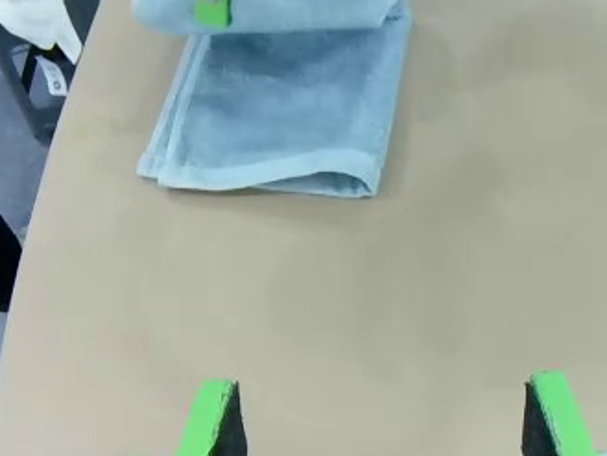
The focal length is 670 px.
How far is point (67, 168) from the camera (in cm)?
46.7
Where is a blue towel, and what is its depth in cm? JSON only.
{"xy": [281, 102], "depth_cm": 47.8}
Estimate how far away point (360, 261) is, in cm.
42.1
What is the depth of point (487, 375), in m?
0.385
